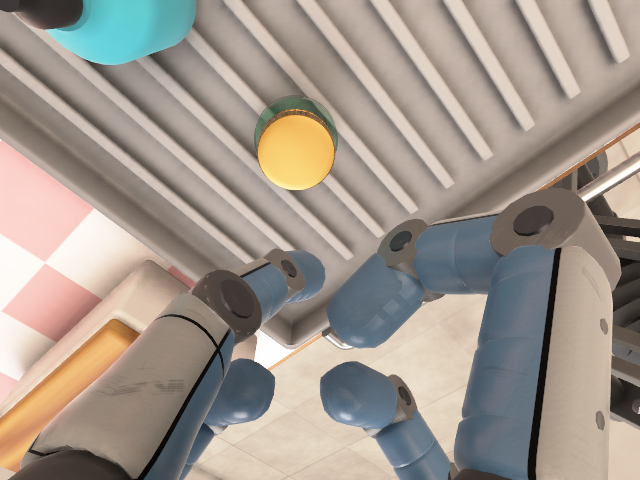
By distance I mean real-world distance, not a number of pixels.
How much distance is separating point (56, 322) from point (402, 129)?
49.1 cm

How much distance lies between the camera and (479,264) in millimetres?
68

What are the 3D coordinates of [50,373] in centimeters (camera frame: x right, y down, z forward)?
(-28.4, 14.1, 41.4)

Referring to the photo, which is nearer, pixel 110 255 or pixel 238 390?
pixel 238 390

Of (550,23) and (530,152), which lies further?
(530,152)

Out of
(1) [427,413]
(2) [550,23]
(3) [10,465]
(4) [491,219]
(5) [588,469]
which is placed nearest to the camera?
(5) [588,469]

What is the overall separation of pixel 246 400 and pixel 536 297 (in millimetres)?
71

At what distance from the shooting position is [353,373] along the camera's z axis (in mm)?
101

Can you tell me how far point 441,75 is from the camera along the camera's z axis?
357 mm

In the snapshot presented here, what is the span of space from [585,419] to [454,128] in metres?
0.38

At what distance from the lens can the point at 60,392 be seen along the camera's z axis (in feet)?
1.34

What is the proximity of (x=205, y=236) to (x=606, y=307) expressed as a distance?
0.42 meters

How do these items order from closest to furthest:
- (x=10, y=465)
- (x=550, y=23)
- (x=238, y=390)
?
(x=238, y=390), (x=550, y=23), (x=10, y=465)

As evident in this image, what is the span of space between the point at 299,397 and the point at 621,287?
148.5 cm

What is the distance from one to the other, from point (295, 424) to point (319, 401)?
205mm

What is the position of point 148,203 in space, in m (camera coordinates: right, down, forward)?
(-0.183, -0.039, 0.419)

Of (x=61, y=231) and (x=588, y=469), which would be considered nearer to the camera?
(x=588, y=469)

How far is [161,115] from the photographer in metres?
0.37

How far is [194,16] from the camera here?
31.7 centimetres

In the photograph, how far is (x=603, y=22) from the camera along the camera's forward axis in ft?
1.07

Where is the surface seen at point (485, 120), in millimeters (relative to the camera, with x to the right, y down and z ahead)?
(159, -115, 379)

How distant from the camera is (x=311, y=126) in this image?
0.31 metres

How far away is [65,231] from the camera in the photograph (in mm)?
440
